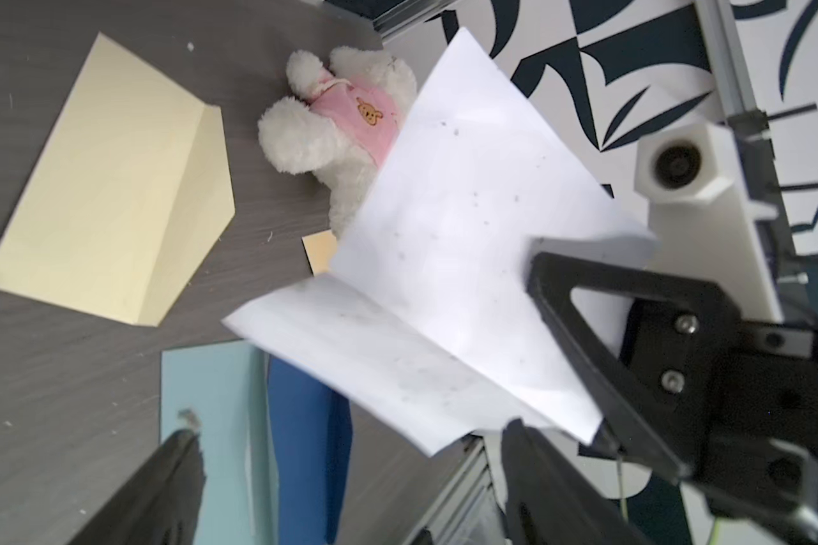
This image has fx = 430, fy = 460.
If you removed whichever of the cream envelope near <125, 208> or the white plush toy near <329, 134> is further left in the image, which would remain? the white plush toy
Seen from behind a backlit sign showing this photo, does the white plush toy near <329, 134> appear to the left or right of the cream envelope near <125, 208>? left
